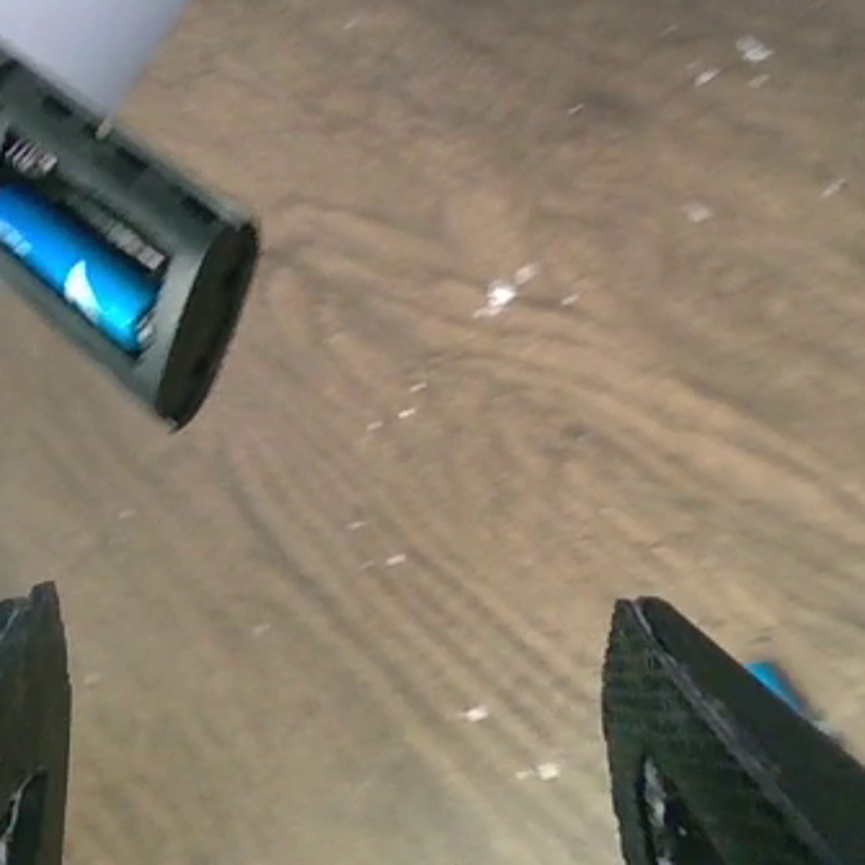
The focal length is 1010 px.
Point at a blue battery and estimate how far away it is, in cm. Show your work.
Pixel: (63, 251)
Opposite edges: (53, 288), (96, 233)
Size in the image = √((96 - 53)² + (288 - 233)²) = 70 px
True size ≈ 1.2 cm
Depth = focal length · true size / size in the image = 1010 · 1.2 / 70 = 17.3 cm
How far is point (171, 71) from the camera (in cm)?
64.2
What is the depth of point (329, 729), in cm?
39.7
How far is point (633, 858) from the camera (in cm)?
8.6
